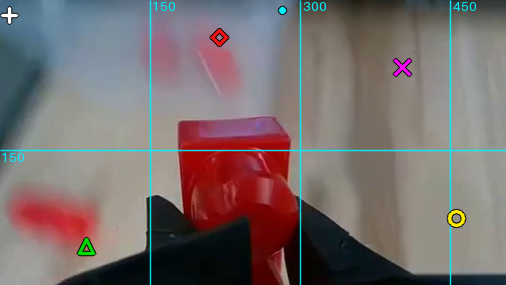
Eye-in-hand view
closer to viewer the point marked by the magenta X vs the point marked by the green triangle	point marked by the green triangle
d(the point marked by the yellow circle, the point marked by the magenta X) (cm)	15.5
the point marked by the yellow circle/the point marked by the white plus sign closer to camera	point marked by the yellow circle
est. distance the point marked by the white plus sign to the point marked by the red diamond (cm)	29.9
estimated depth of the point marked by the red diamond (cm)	37.8
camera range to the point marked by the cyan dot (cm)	38.6
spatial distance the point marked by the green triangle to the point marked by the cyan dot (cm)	32.1
